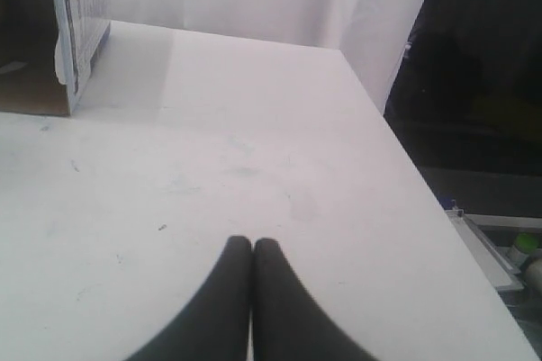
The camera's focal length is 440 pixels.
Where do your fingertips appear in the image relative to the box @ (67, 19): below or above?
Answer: below
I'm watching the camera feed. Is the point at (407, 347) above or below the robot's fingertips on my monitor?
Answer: below
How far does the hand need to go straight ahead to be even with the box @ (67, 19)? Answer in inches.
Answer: 13.8
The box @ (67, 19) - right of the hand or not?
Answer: no
